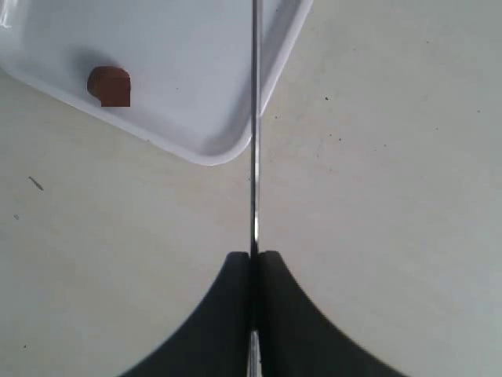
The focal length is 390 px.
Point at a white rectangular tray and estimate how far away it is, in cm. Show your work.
Location: (183, 50)
Edges: (24, 82), (249, 82)
Size in pixels = 249 - 24 = 225 px
Actual size ≈ 15.5 cm
Distance from the camera = focal length × actual size / size in pixels = 390 × 15.5 / 225 = 26.9 cm
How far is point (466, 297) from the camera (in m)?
0.254
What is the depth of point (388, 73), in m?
0.238
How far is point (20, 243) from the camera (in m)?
0.297
